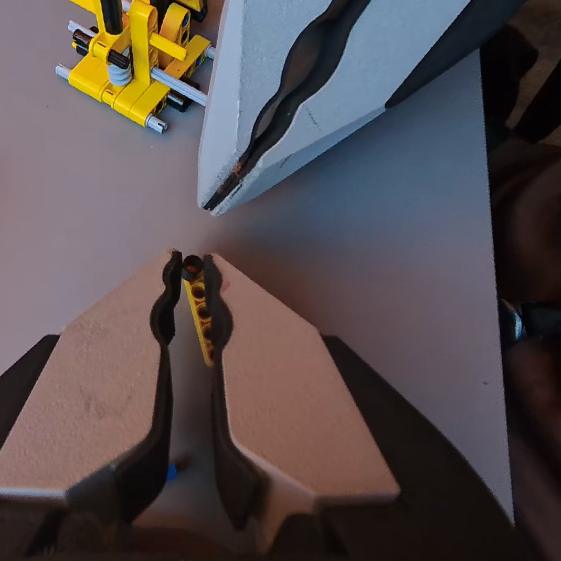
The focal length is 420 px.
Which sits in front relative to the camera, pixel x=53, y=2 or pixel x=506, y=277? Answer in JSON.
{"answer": "pixel x=53, y=2"}
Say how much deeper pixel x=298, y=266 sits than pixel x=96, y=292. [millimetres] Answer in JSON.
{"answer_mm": 26}
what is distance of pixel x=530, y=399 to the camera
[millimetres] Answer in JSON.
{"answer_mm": 238}
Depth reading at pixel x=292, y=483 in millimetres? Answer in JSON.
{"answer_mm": 66}
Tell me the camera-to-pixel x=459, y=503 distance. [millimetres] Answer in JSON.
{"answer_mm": 68}
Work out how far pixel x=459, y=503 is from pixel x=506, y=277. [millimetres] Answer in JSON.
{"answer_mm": 244}
